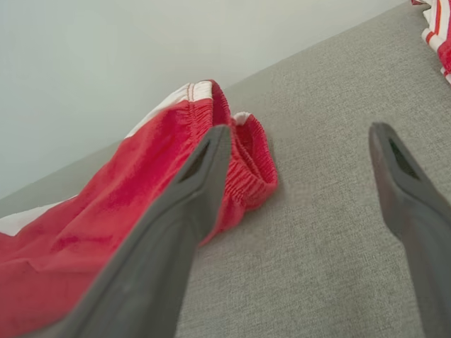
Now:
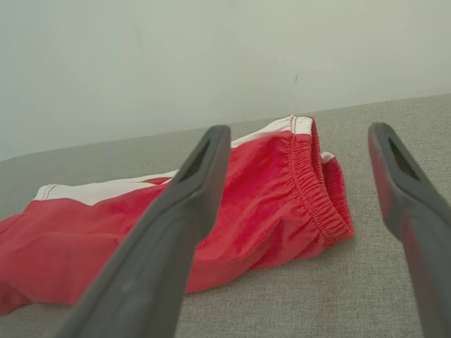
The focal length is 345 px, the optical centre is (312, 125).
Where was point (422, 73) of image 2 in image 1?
[340, 9]
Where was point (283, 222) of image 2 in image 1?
hidden
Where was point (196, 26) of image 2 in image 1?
[93, 29]
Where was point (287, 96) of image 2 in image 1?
[214, 73]
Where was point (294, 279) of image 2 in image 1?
[219, 256]
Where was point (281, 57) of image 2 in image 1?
[193, 35]
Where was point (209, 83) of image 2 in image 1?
[130, 86]
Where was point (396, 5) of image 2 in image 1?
out of view
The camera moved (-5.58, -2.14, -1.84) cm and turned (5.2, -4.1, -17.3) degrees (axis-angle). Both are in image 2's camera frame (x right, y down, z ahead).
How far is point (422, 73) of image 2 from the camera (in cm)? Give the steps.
Match in image 1: (340, 9)
Lens distortion: small
Without the rotation = (340, 9) rotated by (-5.2, 4.1, 17.3) degrees = (392, 58)
Disparity in x = 392 - 422 = -30 px
Pixels from centre = 392 - 312 = 80 px
Depth = (focal length * move right - pixels from centre * move ahead) / disparity = (345 * (-5.58) - 80 * (-1.84)) / (-30) = (-1925.1 - (-147.2)) / (-30) = -1777.9 / (-30) = 59.3 cm
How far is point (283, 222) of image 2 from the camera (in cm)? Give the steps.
Match in image 1: hidden, so can't triangulate
Estimated depth ~ 22.4 cm
